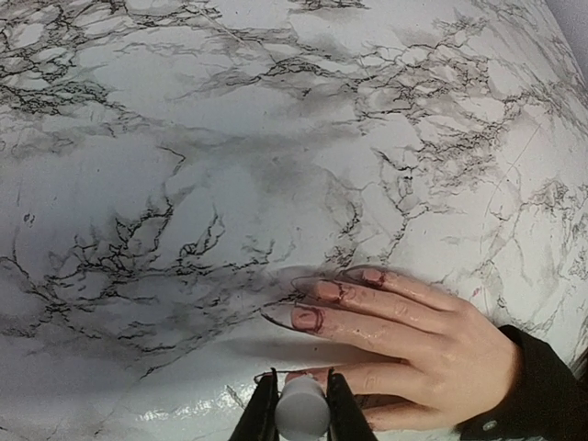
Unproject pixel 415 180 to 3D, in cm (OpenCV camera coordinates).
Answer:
(7.7, -3.0, 19.4)

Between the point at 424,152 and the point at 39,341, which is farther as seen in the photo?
the point at 424,152

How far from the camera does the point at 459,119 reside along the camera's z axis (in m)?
0.219

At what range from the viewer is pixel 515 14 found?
12.30 inches

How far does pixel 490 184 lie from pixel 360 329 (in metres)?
0.173

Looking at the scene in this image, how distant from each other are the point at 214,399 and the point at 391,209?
14.9cm

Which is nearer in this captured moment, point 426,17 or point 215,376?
point 215,376

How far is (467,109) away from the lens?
22.4 centimetres

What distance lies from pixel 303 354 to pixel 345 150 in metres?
0.119

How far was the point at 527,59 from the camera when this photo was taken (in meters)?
0.291

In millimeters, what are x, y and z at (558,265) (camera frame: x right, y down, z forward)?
(273, 41, 248)

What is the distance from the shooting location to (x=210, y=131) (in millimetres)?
157

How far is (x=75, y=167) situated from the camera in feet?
0.434

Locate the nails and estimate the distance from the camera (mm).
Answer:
(308, 318), 130 mm

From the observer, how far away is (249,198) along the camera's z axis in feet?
0.523

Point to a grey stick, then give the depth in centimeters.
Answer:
(302,415), 6.7 centimeters

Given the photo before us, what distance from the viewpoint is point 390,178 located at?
18.8 centimetres

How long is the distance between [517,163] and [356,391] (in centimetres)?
24.9

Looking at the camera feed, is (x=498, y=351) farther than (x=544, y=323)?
No
